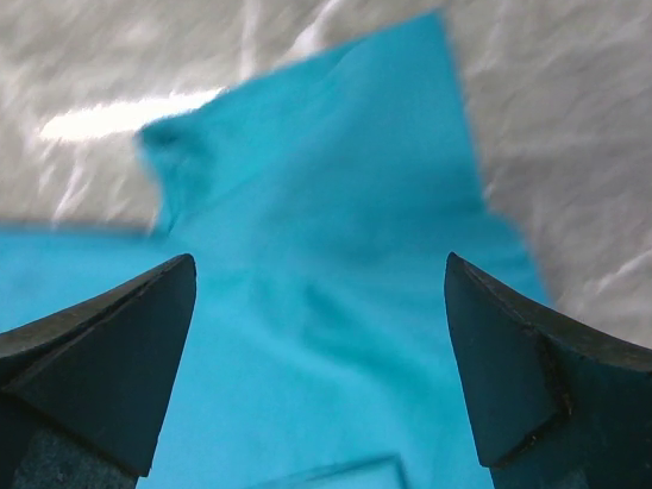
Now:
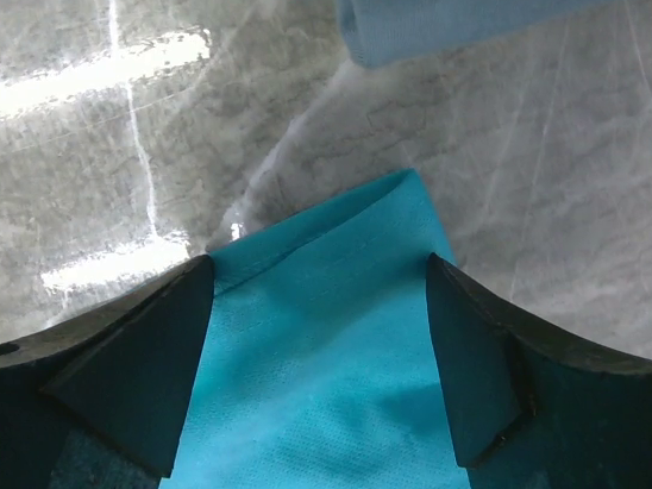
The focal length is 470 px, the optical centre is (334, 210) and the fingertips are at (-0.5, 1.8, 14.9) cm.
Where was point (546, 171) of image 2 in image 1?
[533, 31]
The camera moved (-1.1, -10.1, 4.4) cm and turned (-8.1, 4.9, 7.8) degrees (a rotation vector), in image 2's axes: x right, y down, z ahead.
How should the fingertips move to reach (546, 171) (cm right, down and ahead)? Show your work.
In image 1: (533, 31)
Lens distortion: small
Corrected for the turn = (533, 31) rotated by (8.1, -4.9, -7.8) degrees = (468, -67)
Parallax in y = -67 - 171 = -238 px
Pixels from centre = -67 - 210 = -277 px
Depth = (focal length * move down - pixels from centre * move ahead) / parallax = (470 * (-10.1) - (-277) * 4.4) / (-238) = (-4747 - (-1218.8)) / (-238) = -3528.2 / (-238) = 14.8 cm
Right of the camera = (x - centre x) * depth / focal length = (546 - 334) * 14.8 / 470 = 6.7 cm
Down from the camera = (y - centre y) * depth / focal length = (171 - 210) * 14.8 / 470 = -1.2 cm
From the fingertips = (right, down, depth) - fingertips = (6.7, -1.2, 14.8) - (-0.5, 1.8, 14.9) = (7.2, -3.0, -0.1) cm
If I closed now, would that point be between the fingertips? no
